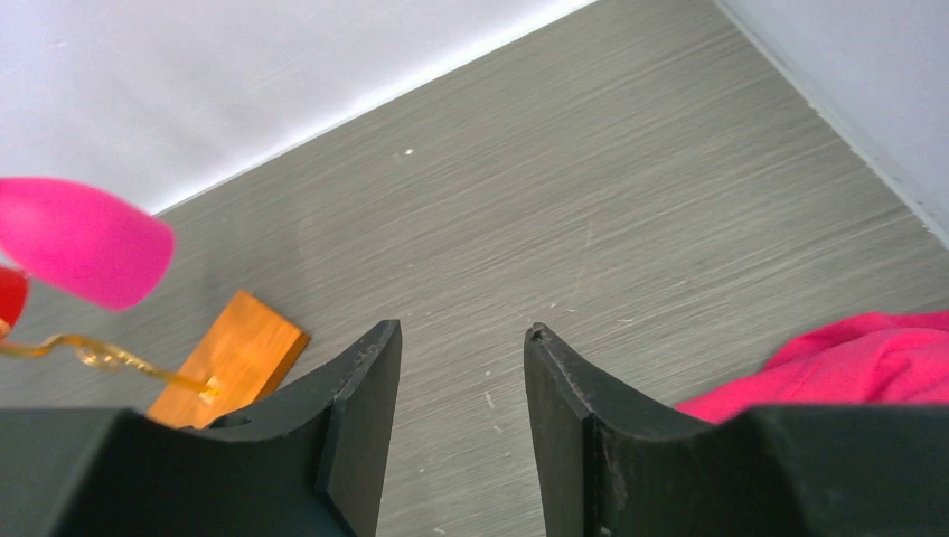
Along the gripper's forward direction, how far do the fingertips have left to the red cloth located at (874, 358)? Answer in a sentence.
The forward distance from the fingertips along the gripper's pointing direction to the red cloth located at (874, 358) is 6.5 cm.
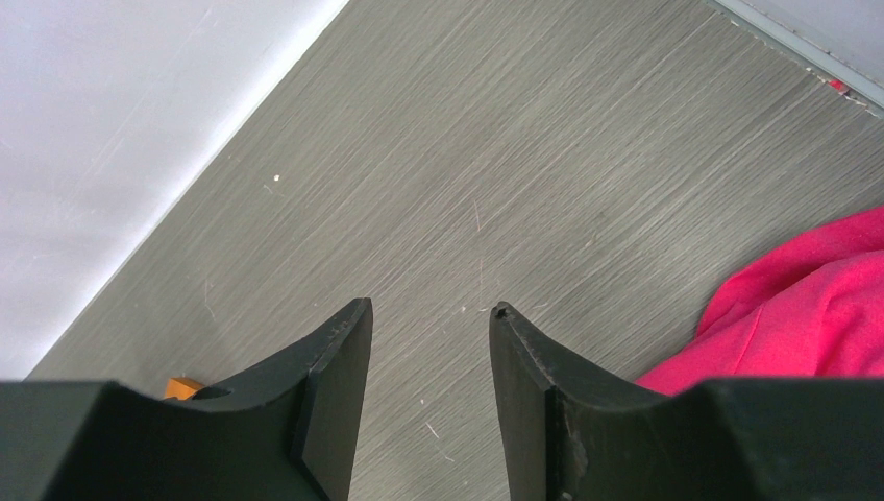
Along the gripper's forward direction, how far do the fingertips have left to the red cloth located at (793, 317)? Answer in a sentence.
The forward distance from the fingertips along the gripper's pointing direction to the red cloth located at (793, 317) is 3.9 cm.
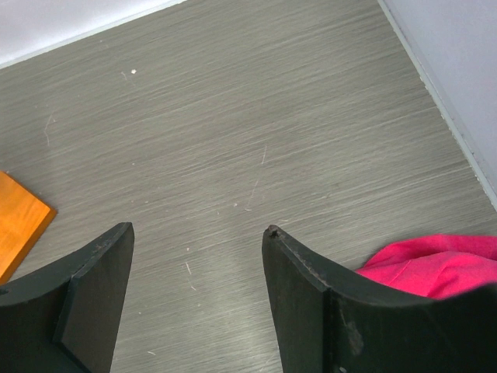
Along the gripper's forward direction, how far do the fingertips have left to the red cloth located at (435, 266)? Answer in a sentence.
The forward distance from the fingertips along the gripper's pointing direction to the red cloth located at (435, 266) is 7.1 cm.
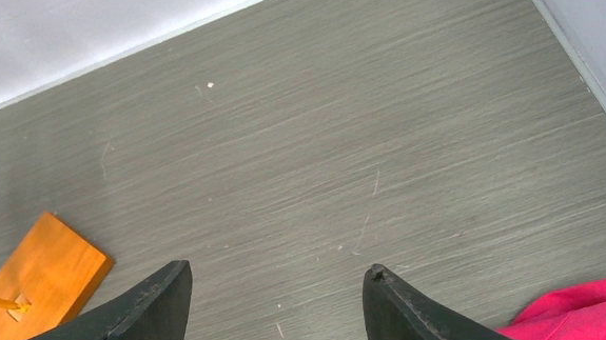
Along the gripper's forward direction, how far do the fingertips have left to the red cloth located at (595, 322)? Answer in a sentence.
The forward distance from the fingertips along the gripper's pointing direction to the red cloth located at (595, 322) is 7.3 cm.
